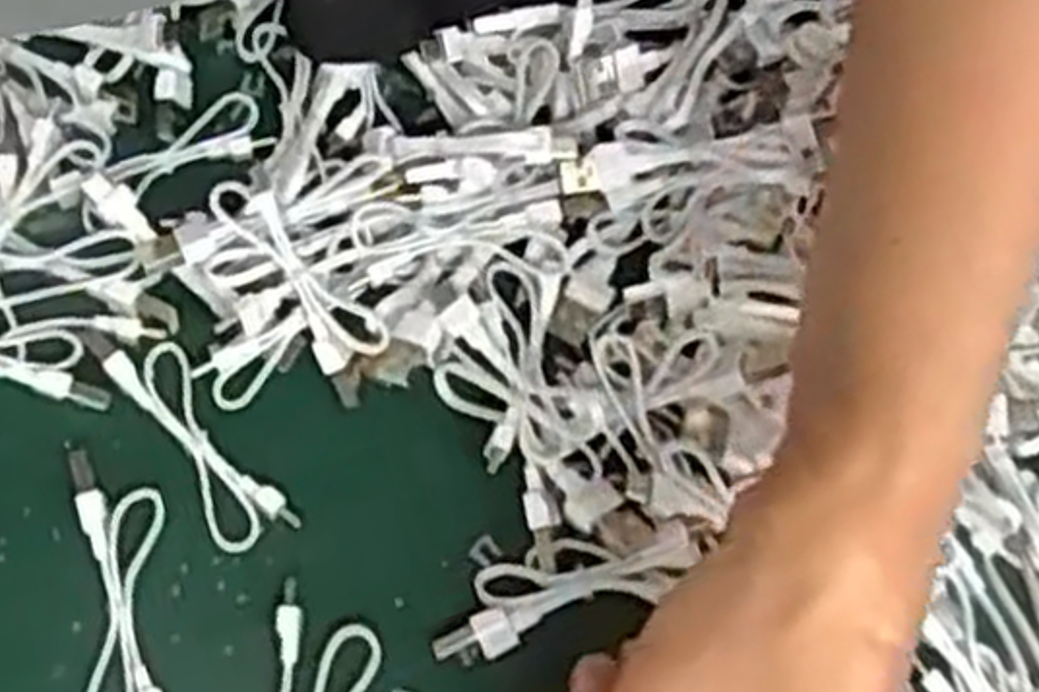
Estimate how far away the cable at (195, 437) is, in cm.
39.9
